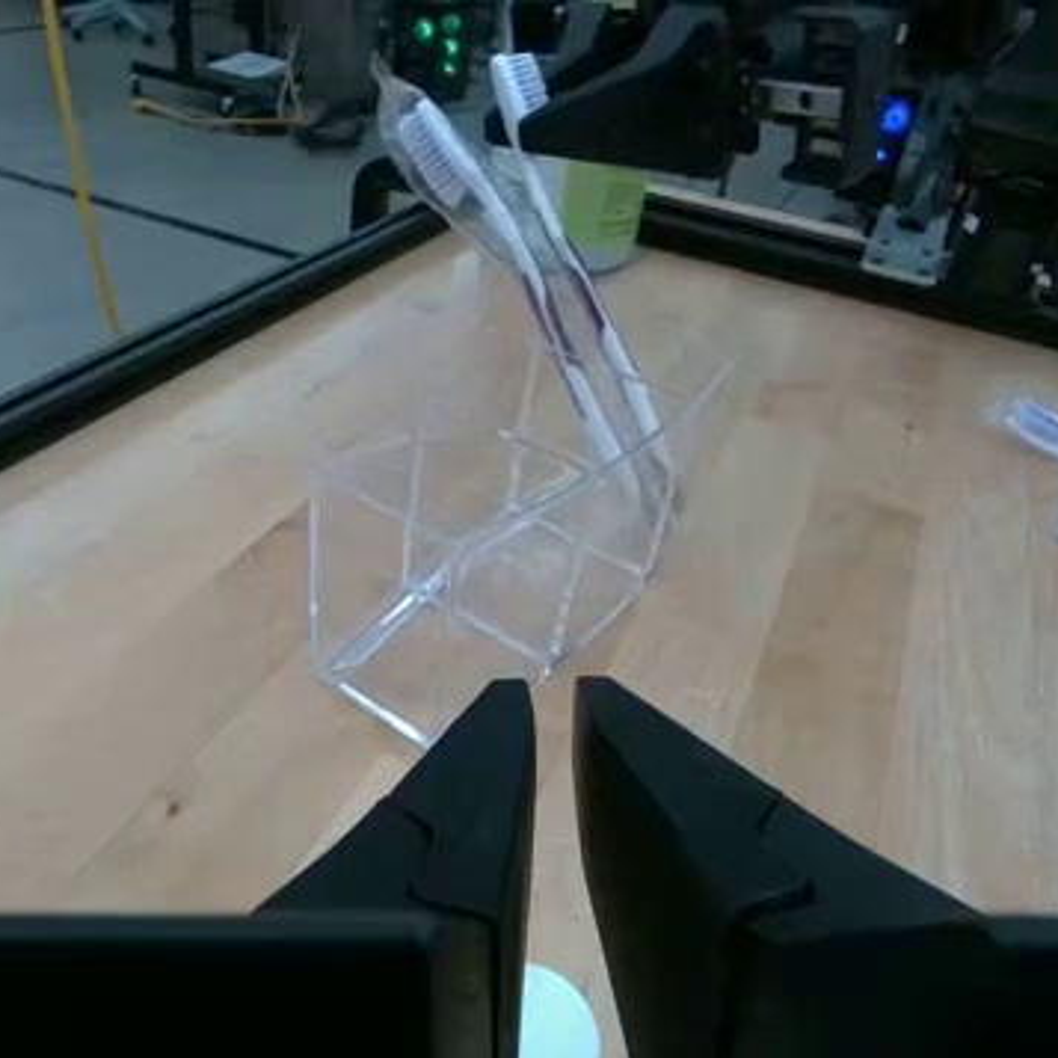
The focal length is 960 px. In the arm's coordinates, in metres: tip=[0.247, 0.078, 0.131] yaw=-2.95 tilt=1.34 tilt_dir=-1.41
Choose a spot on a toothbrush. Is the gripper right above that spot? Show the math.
Toothbrush: at (428, 134)
Going straight down, the gripper lands: below the image
Offset right in the image ≈ -0.021 m
Offset up in the image ≈ 0.260 m
Image right, in the arm's axes = (cos(yaw), sin(yaw)) = (cos(-2.95), sin(-2.95)) = (-0.982, -0.190)
Image up, in the arm's axes = (-sin(yaw), cos(yaw)) = (0.190, -0.982)
Move = offset right × image right + offset up × image up = -0.021 × (-0.982, -0.190) + 0.260 × (0.190, -0.982) = (0.070, -0.251) m
Goal = tip + move = (0.247, 0.078) + (0.070, -0.251) = (0.317, -0.173) m
Length of the move = √(0.070² + (-0.251)²) = 0.261 m
Lined up (within 0.02 m)? 0.261 ≥ 0.02, so no
